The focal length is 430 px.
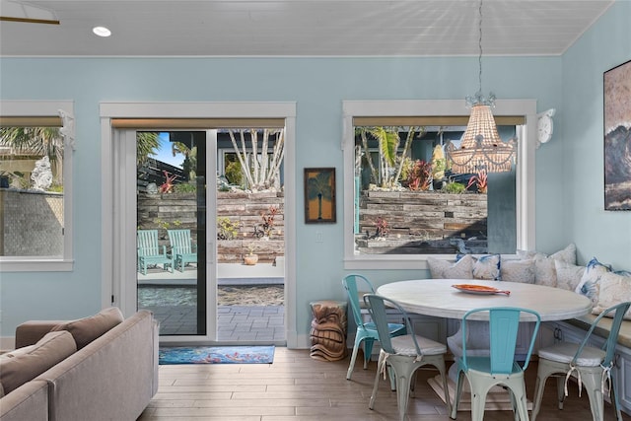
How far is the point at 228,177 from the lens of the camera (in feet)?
25.3

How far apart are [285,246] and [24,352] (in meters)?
2.51

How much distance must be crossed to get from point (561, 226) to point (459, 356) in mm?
2126

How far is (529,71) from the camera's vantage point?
13.4ft

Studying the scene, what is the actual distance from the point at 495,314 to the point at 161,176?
3.28m

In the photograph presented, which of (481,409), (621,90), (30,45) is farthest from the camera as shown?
(30,45)

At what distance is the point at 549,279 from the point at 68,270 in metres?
4.36

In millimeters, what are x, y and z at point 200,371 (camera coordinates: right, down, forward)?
(-928, 1298, 3469)

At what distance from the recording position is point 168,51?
3.98 m

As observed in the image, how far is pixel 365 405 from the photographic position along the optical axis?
2807 millimetres

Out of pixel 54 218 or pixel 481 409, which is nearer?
pixel 481 409

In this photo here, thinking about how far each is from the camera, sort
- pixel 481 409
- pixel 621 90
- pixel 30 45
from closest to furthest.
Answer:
pixel 481 409 < pixel 621 90 < pixel 30 45

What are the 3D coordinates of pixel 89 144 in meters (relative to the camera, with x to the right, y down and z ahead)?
(-2.14, -0.62, 4.06)

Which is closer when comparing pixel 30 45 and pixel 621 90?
pixel 621 90

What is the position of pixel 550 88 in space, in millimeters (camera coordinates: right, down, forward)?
(2234, -1161, 4078)

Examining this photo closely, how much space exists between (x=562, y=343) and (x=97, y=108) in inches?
168

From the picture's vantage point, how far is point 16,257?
13.4ft

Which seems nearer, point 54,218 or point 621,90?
point 621,90

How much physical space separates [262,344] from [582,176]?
3.29 metres

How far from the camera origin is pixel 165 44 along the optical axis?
3887mm

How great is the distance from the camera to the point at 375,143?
4.30m

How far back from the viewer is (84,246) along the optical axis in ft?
13.3

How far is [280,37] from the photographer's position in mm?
3814
